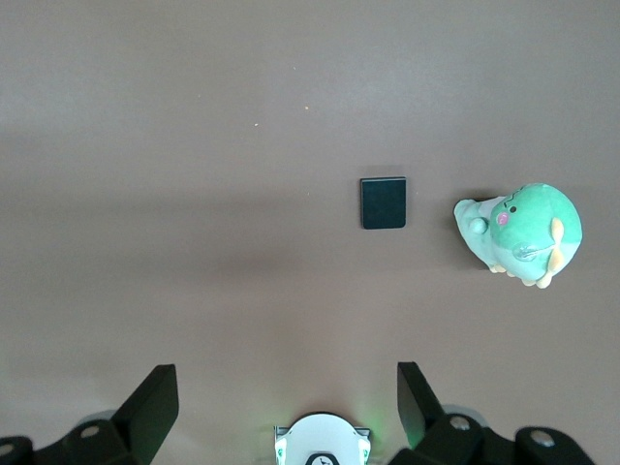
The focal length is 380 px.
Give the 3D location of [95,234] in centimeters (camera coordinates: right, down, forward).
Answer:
(-37.5, 0.2, 64.5)

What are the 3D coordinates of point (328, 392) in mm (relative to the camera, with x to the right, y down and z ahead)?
(32, 305, 717)

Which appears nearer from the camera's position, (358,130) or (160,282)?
(358,130)

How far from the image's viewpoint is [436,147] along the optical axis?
1.960ft

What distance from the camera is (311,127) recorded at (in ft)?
1.947

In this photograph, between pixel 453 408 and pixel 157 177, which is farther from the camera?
pixel 453 408

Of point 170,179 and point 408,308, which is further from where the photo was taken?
point 408,308

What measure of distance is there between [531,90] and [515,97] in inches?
0.97

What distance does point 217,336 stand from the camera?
2.267ft

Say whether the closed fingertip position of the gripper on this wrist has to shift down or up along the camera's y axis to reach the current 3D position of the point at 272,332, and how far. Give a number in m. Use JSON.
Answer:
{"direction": "down", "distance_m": 0.121}

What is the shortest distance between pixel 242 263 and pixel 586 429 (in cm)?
74.1

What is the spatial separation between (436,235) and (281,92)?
1.132ft

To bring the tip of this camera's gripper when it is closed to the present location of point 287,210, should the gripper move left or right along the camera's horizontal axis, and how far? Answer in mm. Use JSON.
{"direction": "left", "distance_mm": 31}

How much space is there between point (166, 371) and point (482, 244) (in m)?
0.510

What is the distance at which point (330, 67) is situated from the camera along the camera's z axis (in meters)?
0.570

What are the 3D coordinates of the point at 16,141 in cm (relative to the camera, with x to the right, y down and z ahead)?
(-48.2, -15.0, 60.6)

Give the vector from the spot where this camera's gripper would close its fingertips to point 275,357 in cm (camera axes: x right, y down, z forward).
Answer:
(-5.7, 17.2, 53.6)

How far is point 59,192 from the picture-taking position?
626mm

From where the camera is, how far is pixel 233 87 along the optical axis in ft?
1.903

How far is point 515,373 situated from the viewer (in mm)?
699

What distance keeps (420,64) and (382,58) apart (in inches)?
2.35

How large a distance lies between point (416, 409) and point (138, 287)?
2.132 feet

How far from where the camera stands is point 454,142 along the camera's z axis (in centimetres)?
59.4

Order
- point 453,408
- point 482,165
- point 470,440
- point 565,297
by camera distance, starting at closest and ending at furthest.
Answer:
point 470,440 → point 482,165 → point 565,297 → point 453,408

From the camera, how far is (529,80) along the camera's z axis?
568 millimetres

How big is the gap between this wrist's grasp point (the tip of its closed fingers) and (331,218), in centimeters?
47.6

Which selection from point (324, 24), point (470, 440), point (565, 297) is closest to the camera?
point (470, 440)
